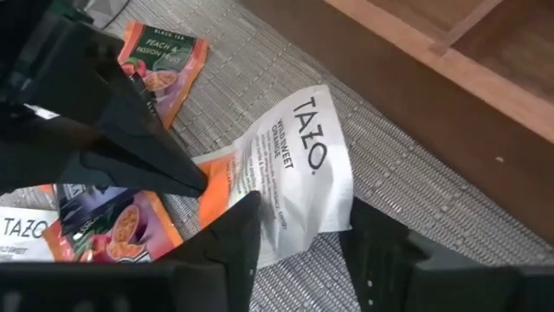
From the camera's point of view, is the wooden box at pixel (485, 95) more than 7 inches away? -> no
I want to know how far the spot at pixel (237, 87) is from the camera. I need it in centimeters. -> ~15.5 centimeters
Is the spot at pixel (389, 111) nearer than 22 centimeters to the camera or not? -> yes
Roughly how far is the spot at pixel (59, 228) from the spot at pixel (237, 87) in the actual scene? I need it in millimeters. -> ~127 millimeters
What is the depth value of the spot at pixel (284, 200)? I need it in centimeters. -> ~11.3 centimeters
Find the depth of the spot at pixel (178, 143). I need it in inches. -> ~6.1 inches
